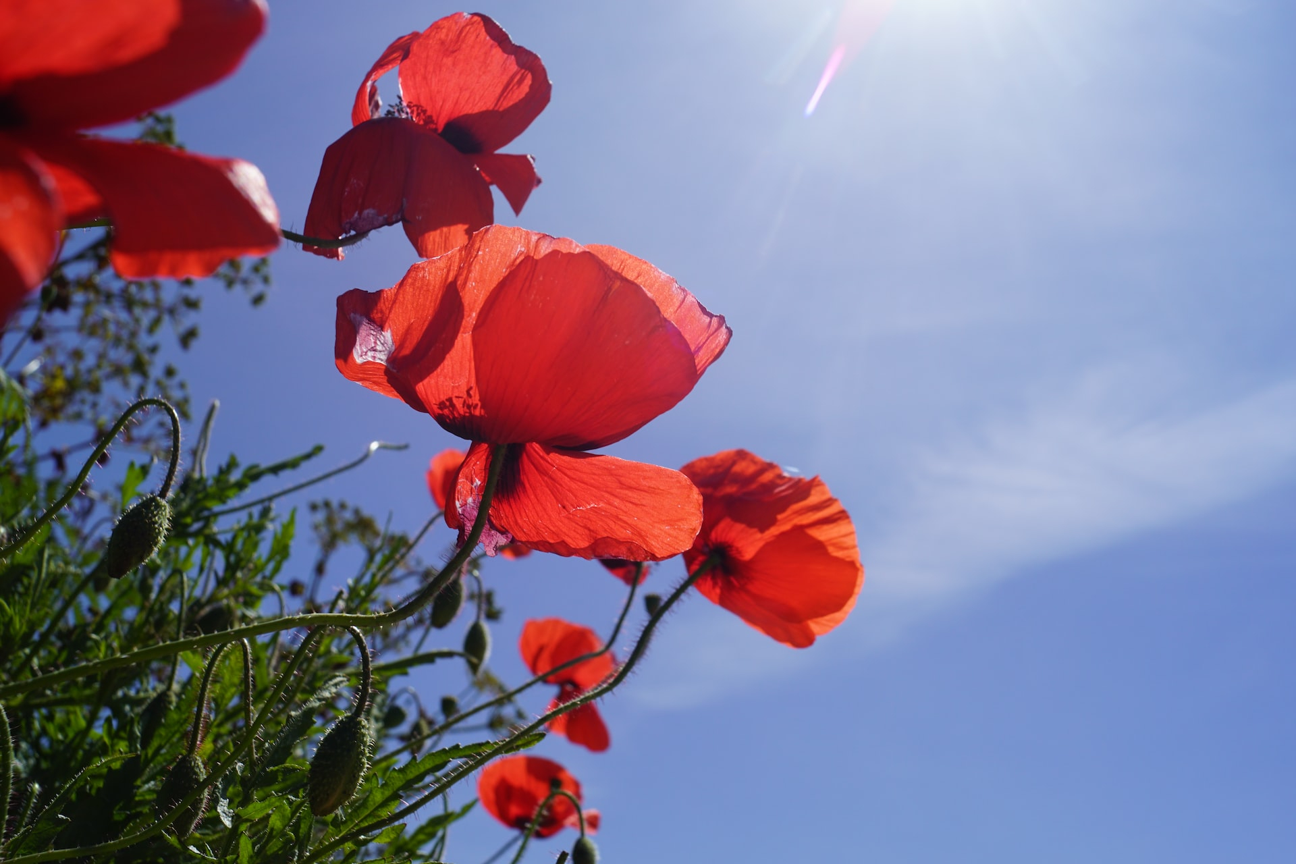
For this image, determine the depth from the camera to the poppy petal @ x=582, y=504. 211 millimetres
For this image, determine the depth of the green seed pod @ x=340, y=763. 201 millimetres
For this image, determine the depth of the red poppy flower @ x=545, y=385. 192 millimetres
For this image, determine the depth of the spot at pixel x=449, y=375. 196 millimetres
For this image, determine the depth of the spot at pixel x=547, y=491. 217 millimetres
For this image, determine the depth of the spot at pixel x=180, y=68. 126 millimetres
